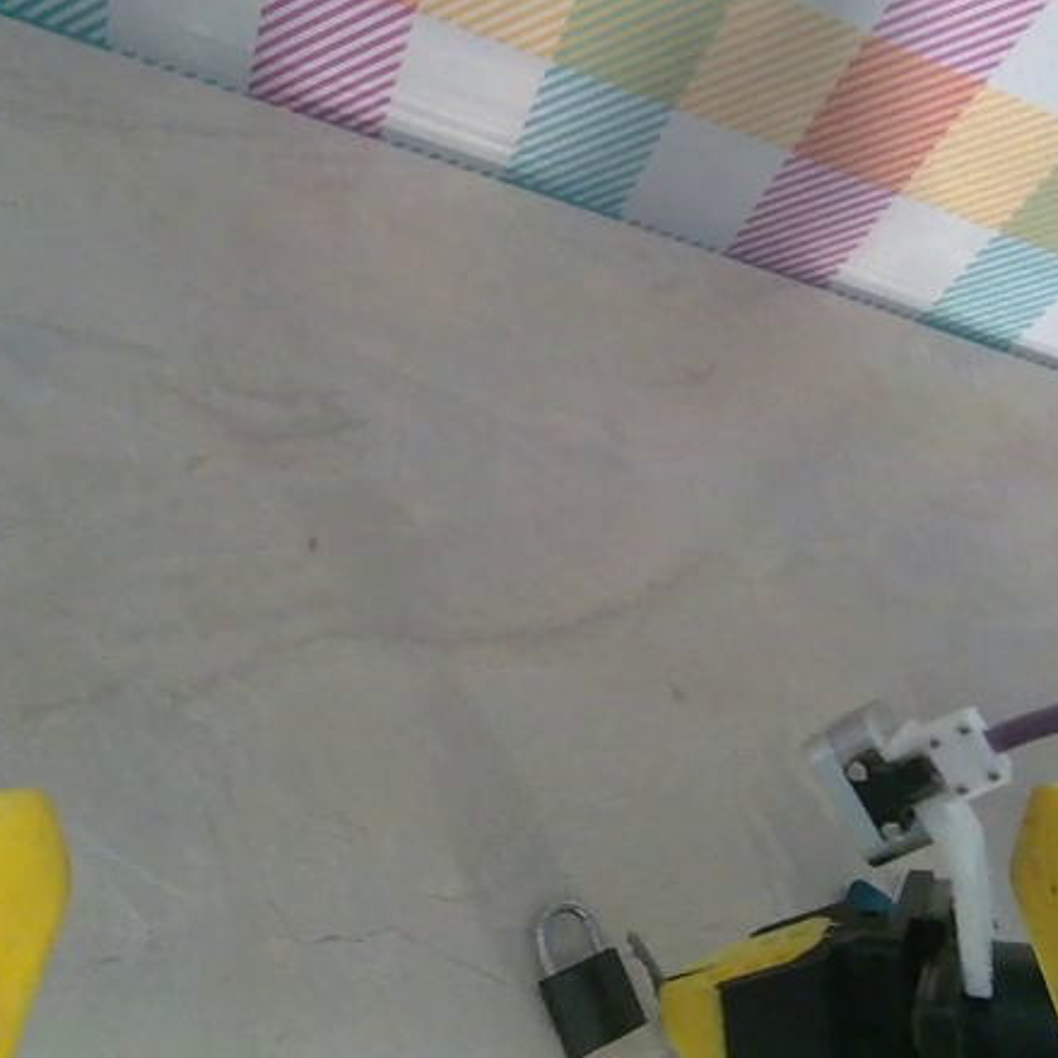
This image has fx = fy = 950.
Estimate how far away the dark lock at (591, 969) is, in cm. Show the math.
Real size ≈ 3.3 cm
Edges: (541, 991), (621, 957)
Size in the image = √((621 − 541)² + (991 − 957)²) = 87 px
Distance = focal length × real size ÷ size in the image = 950 × 3.3 ÷ 87 = 36.0 cm
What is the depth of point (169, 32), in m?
0.575
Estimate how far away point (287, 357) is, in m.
0.477
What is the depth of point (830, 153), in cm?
63.4
